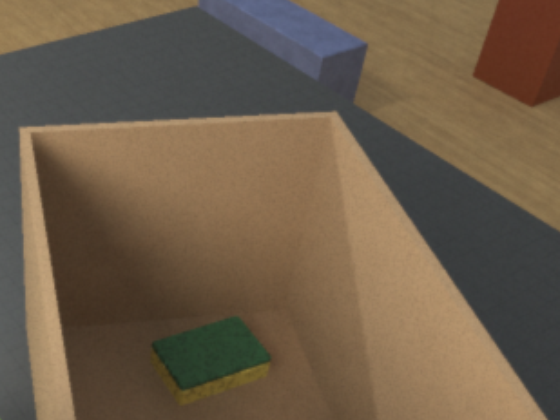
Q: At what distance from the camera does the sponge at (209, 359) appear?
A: 74.5 cm
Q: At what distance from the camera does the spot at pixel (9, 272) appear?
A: 83.1 cm
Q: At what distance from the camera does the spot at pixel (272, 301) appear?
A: 84.0 cm
